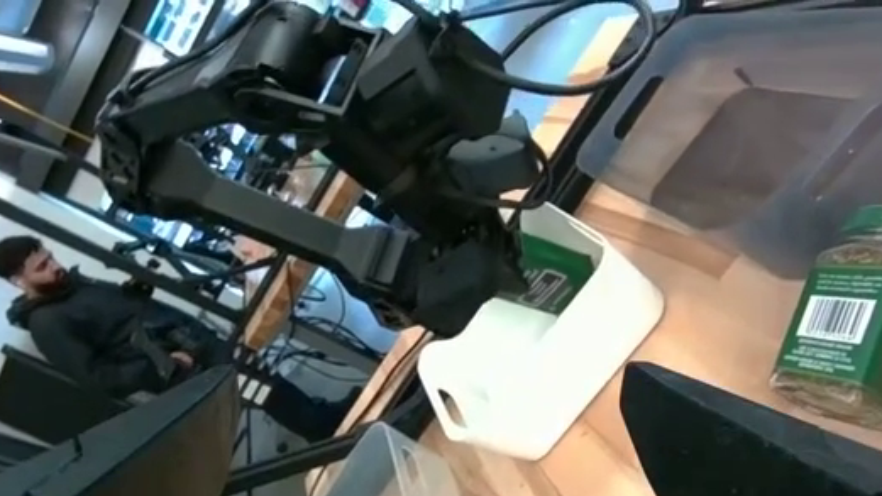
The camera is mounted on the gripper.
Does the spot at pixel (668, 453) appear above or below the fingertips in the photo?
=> The spot at pixel (668, 453) appears below the fingertips in the photo.
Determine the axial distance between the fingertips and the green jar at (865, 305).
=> Close to 0.153m.
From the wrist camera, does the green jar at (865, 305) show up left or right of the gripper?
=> Right for the green jar at (865, 305).
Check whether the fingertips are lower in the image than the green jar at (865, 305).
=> Yes.
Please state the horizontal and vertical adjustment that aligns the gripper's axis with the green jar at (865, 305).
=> The gripper should go 0.220m right and 0.040m down.
